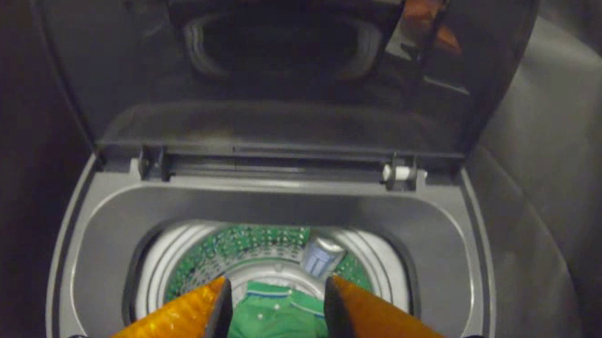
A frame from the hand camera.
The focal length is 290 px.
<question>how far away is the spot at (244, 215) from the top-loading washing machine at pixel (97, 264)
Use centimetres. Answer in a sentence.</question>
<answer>It comes to 15.5 centimetres.</answer>
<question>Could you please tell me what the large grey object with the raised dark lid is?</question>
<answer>It is a top-loading washing machine.</answer>
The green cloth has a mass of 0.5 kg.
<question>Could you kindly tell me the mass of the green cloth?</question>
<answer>The green cloth has a mass of 0.5 kg.</answer>
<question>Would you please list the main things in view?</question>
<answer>Washing machine, raised lid, drum, green cloth, orange gripper fingers</answer>
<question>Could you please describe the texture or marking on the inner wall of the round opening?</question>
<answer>The inner wall is covered with rows of small dots or holes.</answer>
